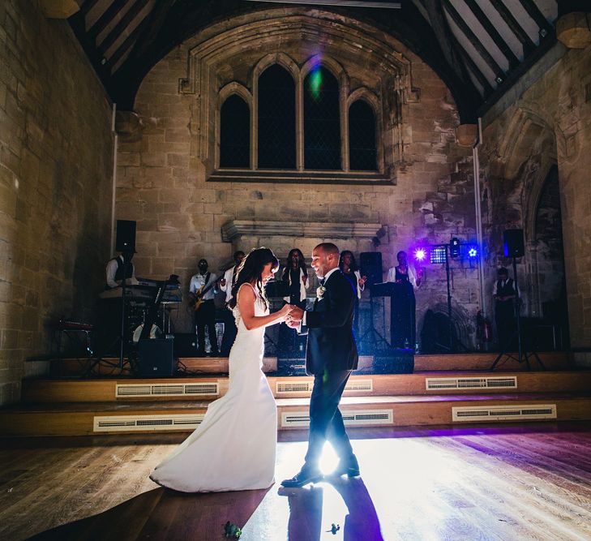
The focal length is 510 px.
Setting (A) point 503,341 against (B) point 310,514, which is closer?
(B) point 310,514

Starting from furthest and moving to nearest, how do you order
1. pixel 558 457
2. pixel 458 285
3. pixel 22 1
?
pixel 458 285 → pixel 22 1 → pixel 558 457

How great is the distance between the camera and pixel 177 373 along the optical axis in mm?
6152

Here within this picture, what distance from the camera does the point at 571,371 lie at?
597 cm

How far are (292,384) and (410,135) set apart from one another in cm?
595

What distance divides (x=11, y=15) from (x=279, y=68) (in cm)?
570

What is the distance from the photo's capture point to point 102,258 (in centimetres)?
838

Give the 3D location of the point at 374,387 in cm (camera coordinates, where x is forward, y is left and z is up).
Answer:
(579, -90, -134)

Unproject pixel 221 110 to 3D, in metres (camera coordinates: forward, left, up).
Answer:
(9.91, 1.45, 3.13)

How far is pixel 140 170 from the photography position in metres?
9.05

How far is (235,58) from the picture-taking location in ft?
32.3

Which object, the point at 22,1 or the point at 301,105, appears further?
the point at 301,105

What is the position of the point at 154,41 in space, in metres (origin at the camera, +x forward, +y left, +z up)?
(9.12, 2.55, 4.13)

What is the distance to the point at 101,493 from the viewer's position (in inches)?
115

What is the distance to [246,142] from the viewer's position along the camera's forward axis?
9836mm

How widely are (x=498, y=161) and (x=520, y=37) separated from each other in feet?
6.85

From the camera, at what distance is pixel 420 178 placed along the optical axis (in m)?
9.53

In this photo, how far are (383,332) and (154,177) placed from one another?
16.2 ft

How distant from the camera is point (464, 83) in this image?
939 centimetres

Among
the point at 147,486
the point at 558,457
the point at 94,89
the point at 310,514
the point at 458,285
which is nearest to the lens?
the point at 310,514

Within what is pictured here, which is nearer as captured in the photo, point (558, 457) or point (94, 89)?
point (558, 457)

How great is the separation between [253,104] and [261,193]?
75.5 inches

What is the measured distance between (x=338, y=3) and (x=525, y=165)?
178 inches
